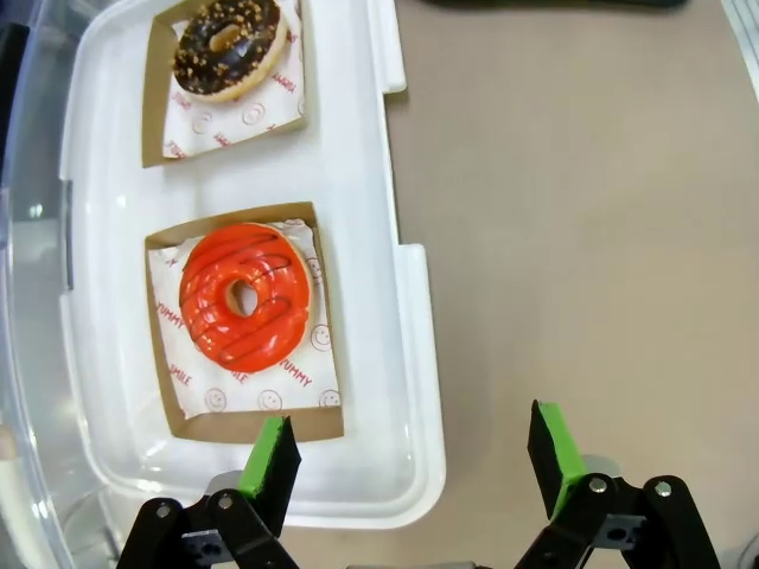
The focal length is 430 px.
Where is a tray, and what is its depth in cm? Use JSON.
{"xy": [377, 477], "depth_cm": 27.1}
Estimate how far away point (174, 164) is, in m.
0.296
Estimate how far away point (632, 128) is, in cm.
24.9
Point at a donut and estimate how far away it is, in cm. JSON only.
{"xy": [249, 254], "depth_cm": 24.7}
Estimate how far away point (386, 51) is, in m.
0.251
